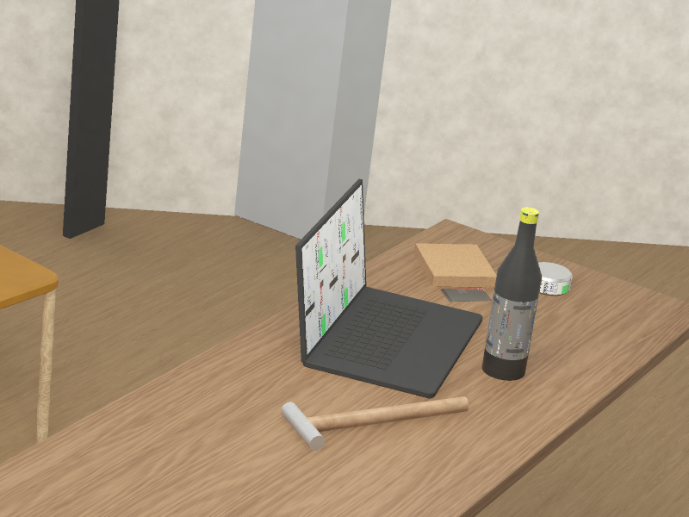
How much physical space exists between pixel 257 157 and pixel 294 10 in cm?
50.1

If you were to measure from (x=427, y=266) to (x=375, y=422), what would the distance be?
618mm

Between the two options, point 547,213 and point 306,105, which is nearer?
point 306,105

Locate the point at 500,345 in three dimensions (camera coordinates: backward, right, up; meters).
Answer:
(-3.166, 0.266, -0.149)

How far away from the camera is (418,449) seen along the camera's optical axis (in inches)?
115.70

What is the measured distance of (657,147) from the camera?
233.58 inches

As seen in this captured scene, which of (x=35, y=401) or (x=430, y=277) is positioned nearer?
(x=430, y=277)

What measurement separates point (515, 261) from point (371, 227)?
2.82 meters

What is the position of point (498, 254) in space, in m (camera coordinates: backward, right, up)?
(-3.681, 0.305, 0.008)

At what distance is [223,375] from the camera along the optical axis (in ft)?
10.14

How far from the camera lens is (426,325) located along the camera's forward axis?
10.906 ft

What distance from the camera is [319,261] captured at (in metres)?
3.17

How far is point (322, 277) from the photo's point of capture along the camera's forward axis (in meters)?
3.19

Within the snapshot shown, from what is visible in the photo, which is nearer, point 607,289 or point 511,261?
point 511,261

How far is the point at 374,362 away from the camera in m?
3.17

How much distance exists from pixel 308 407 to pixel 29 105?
9.488 feet

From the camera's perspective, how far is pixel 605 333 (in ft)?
11.18
